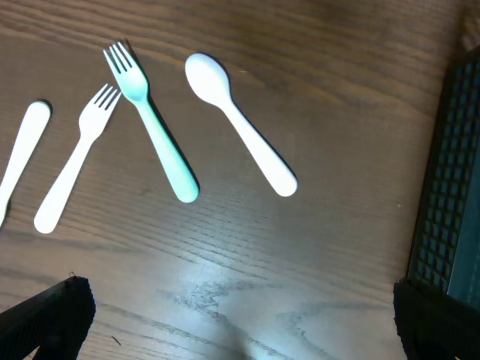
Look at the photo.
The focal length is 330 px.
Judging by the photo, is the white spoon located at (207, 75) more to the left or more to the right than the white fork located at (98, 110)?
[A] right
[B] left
[A] right

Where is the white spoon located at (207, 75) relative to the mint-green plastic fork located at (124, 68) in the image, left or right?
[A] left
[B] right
[B] right

